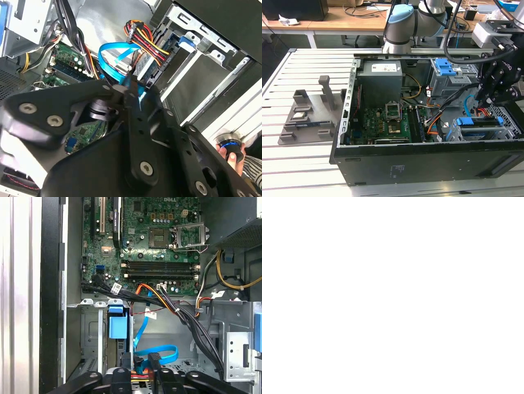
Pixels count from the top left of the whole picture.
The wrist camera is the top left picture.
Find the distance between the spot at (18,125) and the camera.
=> 6.1 centimeters
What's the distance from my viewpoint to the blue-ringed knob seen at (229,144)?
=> 41.4 centimeters
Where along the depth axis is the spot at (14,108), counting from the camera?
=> 6.5 centimeters
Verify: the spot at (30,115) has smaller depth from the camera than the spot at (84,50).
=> yes
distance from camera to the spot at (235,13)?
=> 13.9 centimeters
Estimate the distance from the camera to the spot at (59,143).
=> 6.6 centimeters
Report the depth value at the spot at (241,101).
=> 38.3 centimeters
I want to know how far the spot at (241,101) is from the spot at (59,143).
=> 43.1 centimeters
